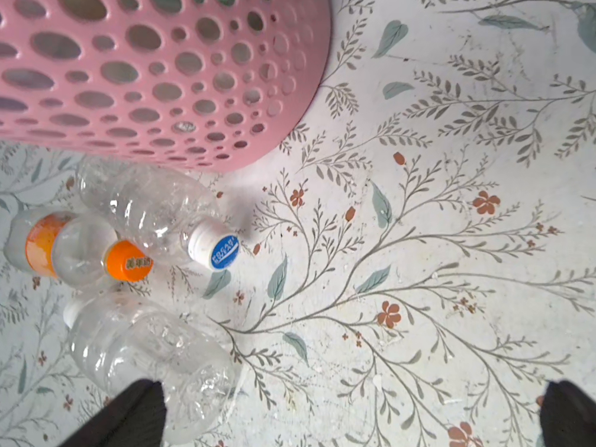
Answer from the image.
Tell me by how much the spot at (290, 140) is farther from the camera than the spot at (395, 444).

around 68 millimetres

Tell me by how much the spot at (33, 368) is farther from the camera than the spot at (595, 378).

around 278 millimetres

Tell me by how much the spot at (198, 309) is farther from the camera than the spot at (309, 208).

around 53 millimetres

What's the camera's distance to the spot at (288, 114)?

around 292 millimetres

